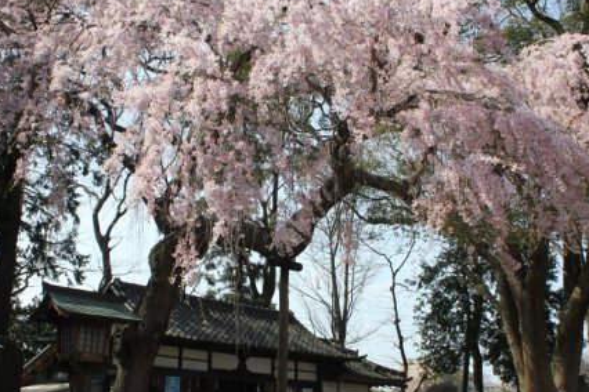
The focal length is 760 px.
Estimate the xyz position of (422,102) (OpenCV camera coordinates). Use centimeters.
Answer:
(147, -107, 884)

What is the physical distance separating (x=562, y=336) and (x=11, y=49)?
15790 mm

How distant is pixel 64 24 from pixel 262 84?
9.74 ft

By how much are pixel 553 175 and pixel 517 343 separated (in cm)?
1288

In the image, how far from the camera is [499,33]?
9210 millimetres

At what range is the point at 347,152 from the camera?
9.30m

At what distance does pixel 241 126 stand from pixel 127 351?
5327 mm

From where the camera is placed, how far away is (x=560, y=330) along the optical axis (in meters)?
20.1

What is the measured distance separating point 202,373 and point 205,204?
11.0 meters

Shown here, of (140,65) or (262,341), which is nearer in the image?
(140,65)

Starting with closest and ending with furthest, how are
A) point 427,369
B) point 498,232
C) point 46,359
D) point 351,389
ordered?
point 498,232 < point 46,359 < point 351,389 < point 427,369

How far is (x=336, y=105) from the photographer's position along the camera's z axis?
8616 mm

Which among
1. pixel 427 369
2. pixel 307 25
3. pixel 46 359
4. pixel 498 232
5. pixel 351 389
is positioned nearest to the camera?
pixel 307 25

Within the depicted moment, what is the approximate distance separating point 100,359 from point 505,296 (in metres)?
13.9

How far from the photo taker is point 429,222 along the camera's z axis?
948 centimetres

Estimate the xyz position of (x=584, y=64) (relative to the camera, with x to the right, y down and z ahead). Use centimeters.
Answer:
(412, -188, 1101)

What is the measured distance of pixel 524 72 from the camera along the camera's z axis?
1054cm

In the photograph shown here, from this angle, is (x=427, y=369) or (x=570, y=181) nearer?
(x=570, y=181)

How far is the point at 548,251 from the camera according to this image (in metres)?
20.3

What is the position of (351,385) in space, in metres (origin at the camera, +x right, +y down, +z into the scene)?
(1.76, 5.84, 23.18)

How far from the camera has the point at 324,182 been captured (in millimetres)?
9102

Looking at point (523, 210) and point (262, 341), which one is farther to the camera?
point (262, 341)

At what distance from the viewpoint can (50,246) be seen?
19.2m
